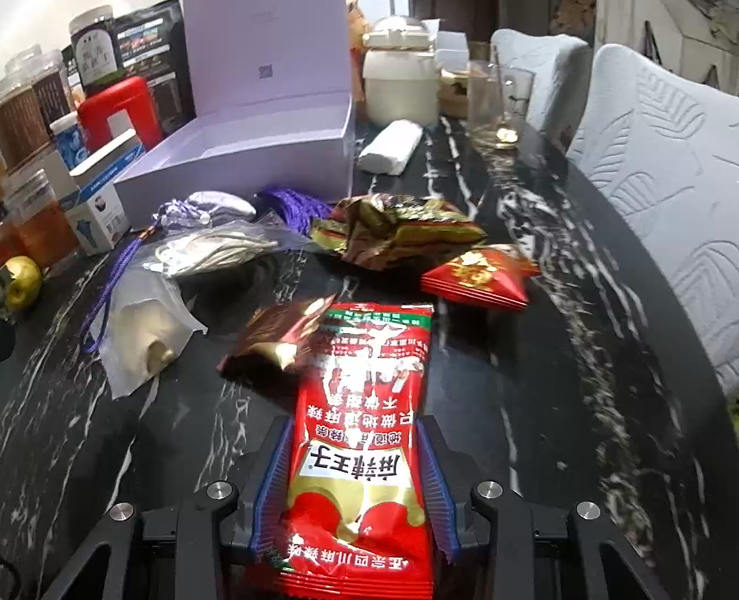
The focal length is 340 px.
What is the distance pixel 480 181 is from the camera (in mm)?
306

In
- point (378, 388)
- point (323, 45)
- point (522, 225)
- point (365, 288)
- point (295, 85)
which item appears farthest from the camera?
point (295, 85)

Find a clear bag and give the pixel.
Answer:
(151, 327)

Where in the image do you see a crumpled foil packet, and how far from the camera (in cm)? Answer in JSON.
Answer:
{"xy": [401, 227], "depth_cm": 17.2}

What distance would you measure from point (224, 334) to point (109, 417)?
85 mm

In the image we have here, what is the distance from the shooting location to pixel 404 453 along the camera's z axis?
0.100m

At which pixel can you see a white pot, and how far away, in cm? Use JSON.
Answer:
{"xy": [401, 89], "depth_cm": 36.7}

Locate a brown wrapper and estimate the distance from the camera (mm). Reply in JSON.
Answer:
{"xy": [279, 338], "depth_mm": 136}

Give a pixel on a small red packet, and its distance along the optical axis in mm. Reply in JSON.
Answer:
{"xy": [479, 277], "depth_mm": 155}

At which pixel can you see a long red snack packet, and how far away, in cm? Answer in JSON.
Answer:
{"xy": [362, 454], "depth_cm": 9.9}

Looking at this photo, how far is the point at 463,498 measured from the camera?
6.8 centimetres

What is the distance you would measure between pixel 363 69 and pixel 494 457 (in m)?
0.461

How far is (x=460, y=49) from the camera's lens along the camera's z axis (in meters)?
0.663

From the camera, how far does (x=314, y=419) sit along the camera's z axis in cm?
11.0

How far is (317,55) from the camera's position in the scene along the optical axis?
0.355 metres

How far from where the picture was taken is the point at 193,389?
0.153 meters

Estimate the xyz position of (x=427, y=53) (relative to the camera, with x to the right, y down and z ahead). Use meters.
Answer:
(0.075, -0.309, 0.340)

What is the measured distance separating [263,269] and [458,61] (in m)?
0.804

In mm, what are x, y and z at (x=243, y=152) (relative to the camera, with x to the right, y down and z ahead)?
(-96, -118, 238)

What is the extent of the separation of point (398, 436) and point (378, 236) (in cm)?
11.1

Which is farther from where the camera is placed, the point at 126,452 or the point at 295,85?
the point at 295,85

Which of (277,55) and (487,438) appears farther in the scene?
(277,55)

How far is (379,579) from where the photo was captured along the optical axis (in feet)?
0.231
